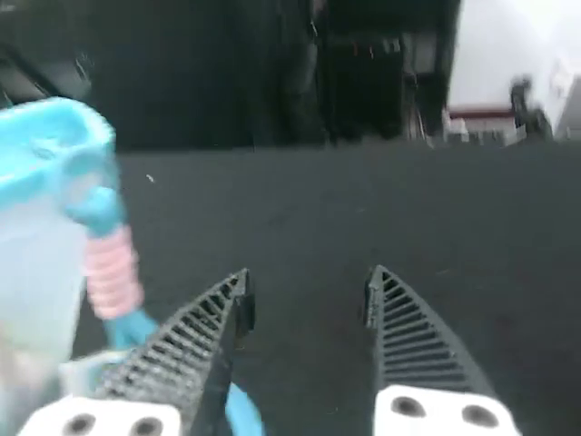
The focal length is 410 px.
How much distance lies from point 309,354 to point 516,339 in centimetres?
12.0

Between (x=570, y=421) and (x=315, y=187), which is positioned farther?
(x=315, y=187)

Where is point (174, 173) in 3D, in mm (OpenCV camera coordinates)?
(-110, -40, 409)

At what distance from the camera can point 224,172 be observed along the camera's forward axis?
15.58 inches

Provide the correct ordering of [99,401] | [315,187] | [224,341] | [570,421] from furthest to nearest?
1. [315,187]
2. [570,421]
3. [224,341]
4. [99,401]

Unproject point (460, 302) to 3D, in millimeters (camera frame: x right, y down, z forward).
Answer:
(110, 55, 260)

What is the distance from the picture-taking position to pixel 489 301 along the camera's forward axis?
257mm

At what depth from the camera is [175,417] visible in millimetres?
73

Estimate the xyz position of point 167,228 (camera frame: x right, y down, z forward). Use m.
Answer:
(-0.102, 0.012, 0.356)

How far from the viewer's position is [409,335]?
0.328 ft

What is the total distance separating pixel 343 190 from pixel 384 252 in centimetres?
7.3

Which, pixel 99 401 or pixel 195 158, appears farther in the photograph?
pixel 195 158

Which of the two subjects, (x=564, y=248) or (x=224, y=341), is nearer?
(x=224, y=341)

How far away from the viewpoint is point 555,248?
27.3 centimetres

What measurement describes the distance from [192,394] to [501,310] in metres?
0.227

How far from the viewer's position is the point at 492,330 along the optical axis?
9.60 inches

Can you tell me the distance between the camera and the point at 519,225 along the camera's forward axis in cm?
29.1

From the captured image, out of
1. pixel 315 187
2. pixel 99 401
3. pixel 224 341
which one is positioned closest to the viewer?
pixel 99 401

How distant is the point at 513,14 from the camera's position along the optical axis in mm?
1219

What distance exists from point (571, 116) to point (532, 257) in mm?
1108

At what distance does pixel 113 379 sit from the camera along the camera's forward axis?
0.274ft

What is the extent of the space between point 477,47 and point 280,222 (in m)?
1.260

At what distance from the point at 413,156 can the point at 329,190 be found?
0.081m
